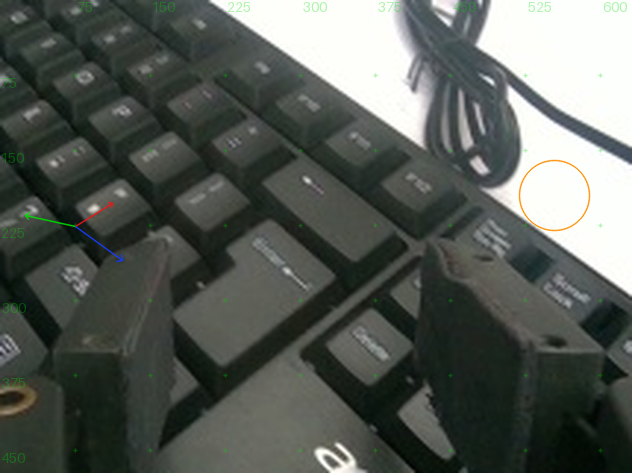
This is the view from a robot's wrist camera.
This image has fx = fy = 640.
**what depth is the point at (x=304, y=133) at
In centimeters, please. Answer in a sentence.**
I'd estimate 16.8 cm.

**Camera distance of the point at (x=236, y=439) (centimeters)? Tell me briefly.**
Looks like 12.1 cm.

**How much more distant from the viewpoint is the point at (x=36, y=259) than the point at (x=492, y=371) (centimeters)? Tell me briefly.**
6.0 cm.

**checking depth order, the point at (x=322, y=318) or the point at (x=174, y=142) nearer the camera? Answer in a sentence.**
The point at (x=322, y=318) sits closer.

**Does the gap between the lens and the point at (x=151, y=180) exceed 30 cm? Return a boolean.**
False

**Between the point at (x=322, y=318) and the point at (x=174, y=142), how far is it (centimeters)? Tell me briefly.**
Around 6.0 cm.

